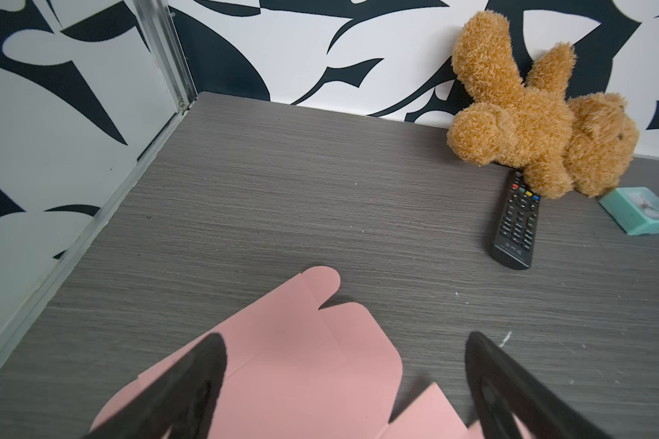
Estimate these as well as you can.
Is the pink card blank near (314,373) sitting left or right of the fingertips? Left, judging by the image.
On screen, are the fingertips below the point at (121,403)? No.
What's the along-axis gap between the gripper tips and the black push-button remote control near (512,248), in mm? Estimated 172 mm.
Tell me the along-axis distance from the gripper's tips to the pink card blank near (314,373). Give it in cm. I'd say 6.8 cm.
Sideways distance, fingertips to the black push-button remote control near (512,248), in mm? Roughly 197 mm to the right for the black push-button remote control near (512,248).
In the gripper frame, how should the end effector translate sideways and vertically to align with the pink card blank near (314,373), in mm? The alignment correction needed for the pink card blank near (314,373) in the end effector's frame is 22 mm to the left and 125 mm down.
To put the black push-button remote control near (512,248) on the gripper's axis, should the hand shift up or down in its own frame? In the gripper's own frame, pointing straight at the black push-button remote control near (512,248) requires the gripper to move down.
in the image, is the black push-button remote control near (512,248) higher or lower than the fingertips In the image, the black push-button remote control near (512,248) appears higher than the fingertips.
